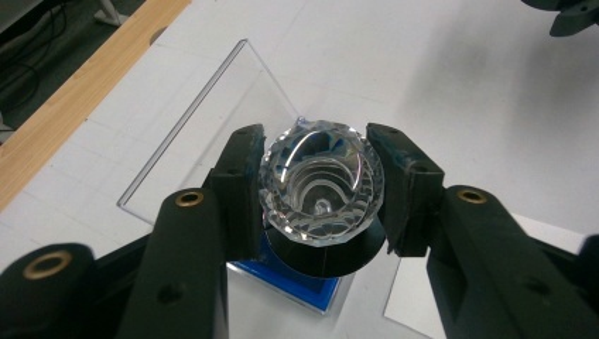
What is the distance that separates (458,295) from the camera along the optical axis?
2.73 inches

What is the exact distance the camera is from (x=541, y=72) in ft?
0.918

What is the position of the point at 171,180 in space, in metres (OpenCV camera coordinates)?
(-0.112, 0.009, 0.267)

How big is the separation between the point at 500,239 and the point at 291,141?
0.064 metres

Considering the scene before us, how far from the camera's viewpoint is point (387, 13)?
34.2 centimetres

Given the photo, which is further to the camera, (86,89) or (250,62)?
(86,89)

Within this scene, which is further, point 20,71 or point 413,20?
point 20,71

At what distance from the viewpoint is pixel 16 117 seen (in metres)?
1.294

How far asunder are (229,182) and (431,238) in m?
0.057

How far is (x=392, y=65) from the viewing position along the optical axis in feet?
1.003

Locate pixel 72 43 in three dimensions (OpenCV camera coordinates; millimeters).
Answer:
(-1112, -622, 1488)

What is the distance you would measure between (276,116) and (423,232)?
0.188 m

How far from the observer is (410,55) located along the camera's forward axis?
30.8 centimetres

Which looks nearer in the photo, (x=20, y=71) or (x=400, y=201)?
(x=400, y=201)

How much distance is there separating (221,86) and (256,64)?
3.7 centimetres

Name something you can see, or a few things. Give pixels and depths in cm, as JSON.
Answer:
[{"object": "faceted stamp", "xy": [321, 181], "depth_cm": 10.0}]

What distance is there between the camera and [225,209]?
0.268ft

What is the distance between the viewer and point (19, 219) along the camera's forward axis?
27.7 cm
